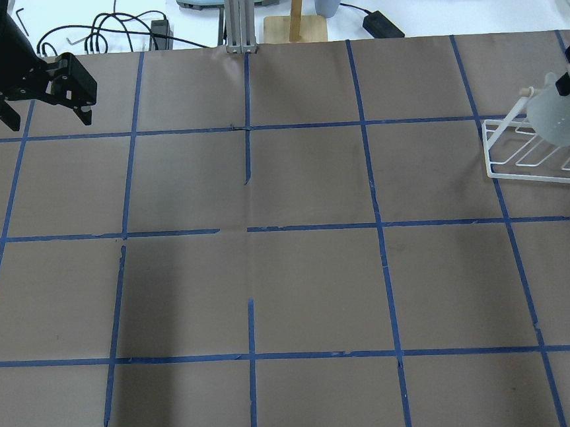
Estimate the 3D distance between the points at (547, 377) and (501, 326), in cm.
10.0
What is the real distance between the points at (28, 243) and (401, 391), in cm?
73.1
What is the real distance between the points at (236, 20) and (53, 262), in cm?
62.6
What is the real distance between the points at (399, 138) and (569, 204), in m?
0.34
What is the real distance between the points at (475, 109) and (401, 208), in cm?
29.3
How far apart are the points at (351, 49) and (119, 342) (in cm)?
80.6
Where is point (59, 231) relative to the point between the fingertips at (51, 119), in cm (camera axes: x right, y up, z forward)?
-12.1, -13.3, 33.5
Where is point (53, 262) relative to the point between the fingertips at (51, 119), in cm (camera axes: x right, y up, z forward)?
-12.2, -19.2, 30.9
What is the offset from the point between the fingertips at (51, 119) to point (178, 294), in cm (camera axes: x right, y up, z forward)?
12.0, -24.9, 26.8
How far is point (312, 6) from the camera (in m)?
1.22
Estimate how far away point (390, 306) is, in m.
0.81
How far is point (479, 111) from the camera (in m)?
0.96
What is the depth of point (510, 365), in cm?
75.9
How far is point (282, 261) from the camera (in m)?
0.85
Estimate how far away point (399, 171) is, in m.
0.92
